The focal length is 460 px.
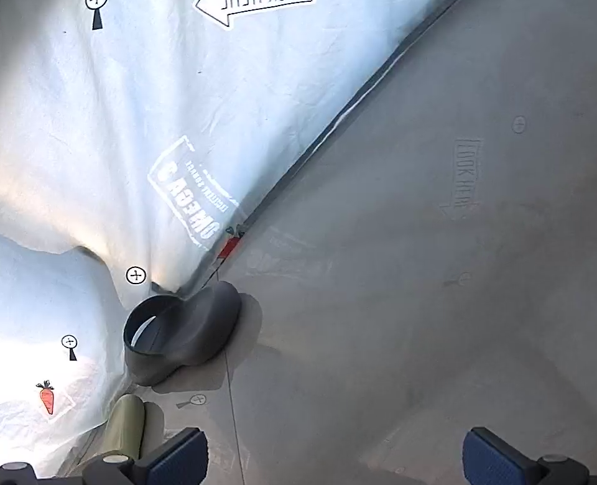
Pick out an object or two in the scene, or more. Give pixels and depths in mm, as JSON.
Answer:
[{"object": "white printed plastic sheet", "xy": [86, 121], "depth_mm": 537}, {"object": "olive slide", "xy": [127, 421], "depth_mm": 581}]

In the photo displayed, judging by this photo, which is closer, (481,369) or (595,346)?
(595,346)

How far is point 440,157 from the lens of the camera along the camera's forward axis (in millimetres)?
382

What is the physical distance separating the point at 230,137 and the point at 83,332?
0.390 meters

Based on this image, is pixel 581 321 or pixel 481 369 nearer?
pixel 581 321

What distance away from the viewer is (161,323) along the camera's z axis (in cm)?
59.7

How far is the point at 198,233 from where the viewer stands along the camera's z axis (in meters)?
0.649

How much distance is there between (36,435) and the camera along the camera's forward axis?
29.36 inches

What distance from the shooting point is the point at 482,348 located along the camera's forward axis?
23.8 cm

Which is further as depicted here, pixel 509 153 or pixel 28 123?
pixel 28 123

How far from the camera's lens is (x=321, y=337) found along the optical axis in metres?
0.371

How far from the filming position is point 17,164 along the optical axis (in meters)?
0.532

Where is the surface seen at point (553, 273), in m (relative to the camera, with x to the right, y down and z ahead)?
(0.140, 0.013, 0.226)

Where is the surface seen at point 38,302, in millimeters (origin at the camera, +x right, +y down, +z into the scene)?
(-406, 77, 632)

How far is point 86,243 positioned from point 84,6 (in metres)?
0.327

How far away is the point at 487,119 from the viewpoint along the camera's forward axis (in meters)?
0.358

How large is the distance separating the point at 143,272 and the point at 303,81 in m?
0.349

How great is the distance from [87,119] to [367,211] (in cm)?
37.5
